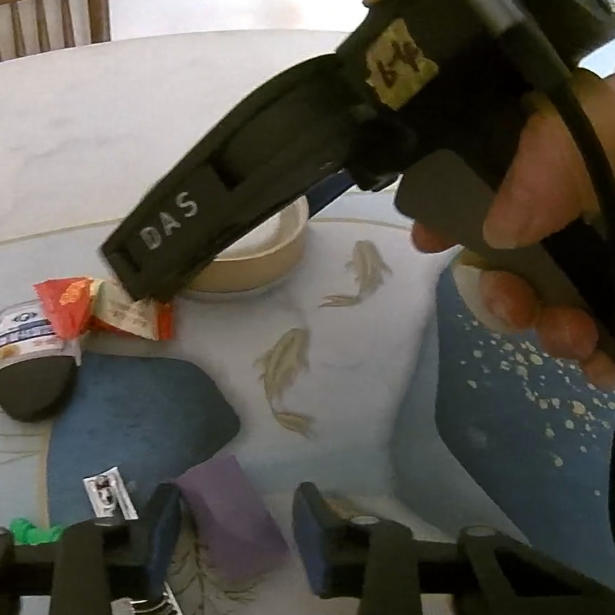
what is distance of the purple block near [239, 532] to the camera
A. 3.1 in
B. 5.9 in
B. 5.9 in
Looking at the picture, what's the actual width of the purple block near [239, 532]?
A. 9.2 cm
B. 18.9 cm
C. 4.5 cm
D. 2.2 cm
D. 2.2 cm
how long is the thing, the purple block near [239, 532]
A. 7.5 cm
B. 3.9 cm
B. 3.9 cm
